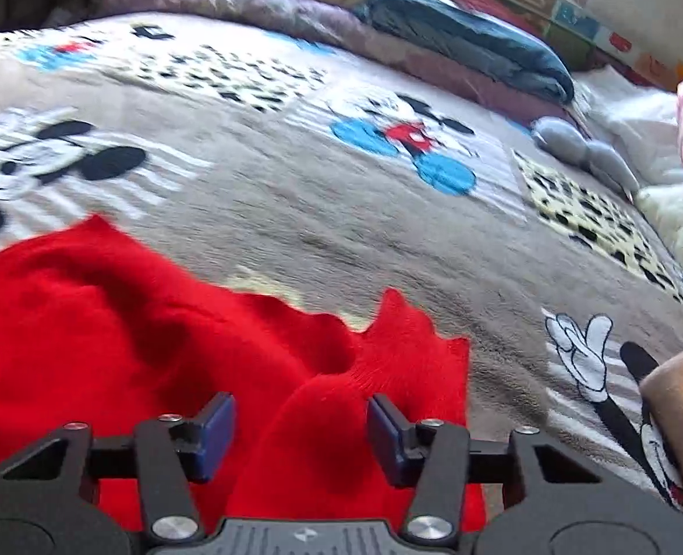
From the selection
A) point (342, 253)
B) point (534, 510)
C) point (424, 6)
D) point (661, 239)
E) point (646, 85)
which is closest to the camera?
point (534, 510)

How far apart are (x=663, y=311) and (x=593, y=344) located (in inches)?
8.03

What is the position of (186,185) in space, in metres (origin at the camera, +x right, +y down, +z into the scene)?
(-0.120, -0.073, 0.319)

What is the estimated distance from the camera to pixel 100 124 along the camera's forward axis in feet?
1.210

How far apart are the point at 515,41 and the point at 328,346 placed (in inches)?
41.07

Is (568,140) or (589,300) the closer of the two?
(589,300)

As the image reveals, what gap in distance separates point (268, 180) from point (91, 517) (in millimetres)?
327

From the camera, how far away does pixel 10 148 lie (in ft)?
0.994

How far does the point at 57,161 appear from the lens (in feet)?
0.987

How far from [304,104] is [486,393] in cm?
44.0

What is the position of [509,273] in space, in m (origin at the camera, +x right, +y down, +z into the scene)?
(0.145, -0.005, 0.356)

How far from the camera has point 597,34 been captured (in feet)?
3.681

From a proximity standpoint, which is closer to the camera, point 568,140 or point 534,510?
point 534,510

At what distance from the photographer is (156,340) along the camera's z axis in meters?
0.196

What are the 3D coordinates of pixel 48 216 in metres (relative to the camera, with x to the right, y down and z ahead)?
(-0.200, -0.045, 0.248)

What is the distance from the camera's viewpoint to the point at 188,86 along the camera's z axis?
1.651ft

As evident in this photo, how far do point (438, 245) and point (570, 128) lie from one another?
0.657 m

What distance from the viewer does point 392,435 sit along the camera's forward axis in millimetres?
104

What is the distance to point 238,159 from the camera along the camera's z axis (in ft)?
1.215

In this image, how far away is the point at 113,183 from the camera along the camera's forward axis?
0.295 metres

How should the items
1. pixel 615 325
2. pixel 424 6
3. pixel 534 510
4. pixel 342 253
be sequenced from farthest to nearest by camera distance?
1. pixel 424 6
2. pixel 615 325
3. pixel 342 253
4. pixel 534 510

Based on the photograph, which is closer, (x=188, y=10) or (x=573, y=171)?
(x=573, y=171)

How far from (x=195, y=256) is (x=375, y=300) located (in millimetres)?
118
